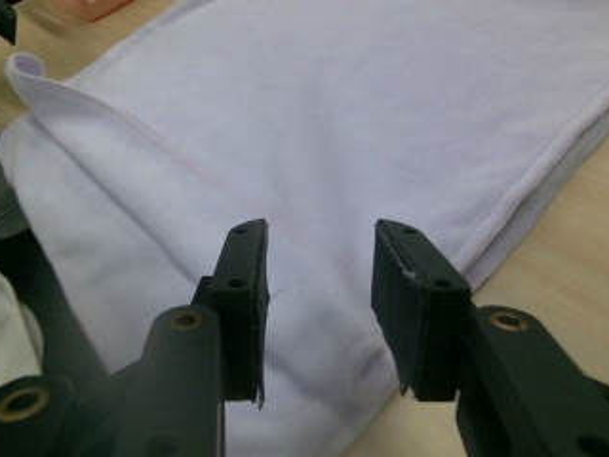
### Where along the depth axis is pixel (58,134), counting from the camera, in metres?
0.30 m.

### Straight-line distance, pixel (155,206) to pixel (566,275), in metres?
0.20 m.

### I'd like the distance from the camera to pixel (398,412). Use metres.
0.15 m.

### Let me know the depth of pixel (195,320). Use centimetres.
7 cm.

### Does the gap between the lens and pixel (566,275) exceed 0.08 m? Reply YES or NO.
YES.

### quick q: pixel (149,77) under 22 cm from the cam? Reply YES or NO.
NO.

